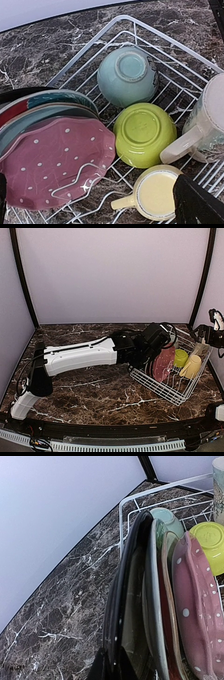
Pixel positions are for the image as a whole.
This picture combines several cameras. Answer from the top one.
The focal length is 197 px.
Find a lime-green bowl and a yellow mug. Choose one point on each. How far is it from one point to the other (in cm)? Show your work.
Lime-green bowl: at (143, 134), depth ≈ 28.0 cm
Yellow mug: at (158, 194), depth ≈ 18.5 cm
Difference in the image plane ≈ 4.8 cm
Depth difference = 28.0 - 18.5 = 9.5 cm
Straight-line distance = √(difference in the image plane² + depth difference²) = √(4.8² + 9.5²) = 10.6 cm
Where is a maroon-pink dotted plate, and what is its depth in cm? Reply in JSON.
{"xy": [55, 165], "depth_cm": 26.6}
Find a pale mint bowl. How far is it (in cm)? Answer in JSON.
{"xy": [127, 77], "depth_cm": 31.2}
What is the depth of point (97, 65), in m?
0.457
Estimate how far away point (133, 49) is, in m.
0.330
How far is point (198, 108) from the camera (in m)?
0.194
